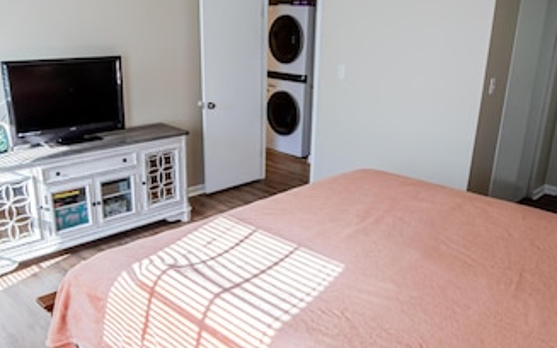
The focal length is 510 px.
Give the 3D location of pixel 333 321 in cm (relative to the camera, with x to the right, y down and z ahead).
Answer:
(17, 45, 153)

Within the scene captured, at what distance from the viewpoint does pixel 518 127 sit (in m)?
4.39

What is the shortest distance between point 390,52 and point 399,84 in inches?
10.3

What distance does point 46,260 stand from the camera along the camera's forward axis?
3.52 m

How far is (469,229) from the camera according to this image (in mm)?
2316

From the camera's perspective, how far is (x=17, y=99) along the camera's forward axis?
3.41 m

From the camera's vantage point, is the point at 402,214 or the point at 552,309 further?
the point at 402,214

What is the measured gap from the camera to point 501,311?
1669 mm

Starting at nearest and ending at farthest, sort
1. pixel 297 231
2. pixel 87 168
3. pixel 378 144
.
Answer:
pixel 297 231 → pixel 87 168 → pixel 378 144

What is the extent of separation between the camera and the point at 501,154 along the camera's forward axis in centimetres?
420

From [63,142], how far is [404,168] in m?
2.63

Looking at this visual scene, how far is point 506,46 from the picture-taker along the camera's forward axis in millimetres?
3794

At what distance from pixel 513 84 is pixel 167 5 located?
113 inches

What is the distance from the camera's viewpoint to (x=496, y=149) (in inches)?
161

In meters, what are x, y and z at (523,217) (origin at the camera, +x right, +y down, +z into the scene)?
(1.17, 0.21, 2.46)

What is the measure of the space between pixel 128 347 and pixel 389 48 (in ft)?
10.4

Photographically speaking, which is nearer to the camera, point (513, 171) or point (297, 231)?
point (297, 231)

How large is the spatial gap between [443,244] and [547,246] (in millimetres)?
432

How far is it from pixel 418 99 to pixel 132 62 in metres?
2.31

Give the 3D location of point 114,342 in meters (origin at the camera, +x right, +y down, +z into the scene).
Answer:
(-0.59, 0.61, 1.77)

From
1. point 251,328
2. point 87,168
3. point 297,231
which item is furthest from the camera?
point 87,168

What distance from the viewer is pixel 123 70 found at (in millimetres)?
4185

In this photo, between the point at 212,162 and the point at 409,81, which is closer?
the point at 409,81
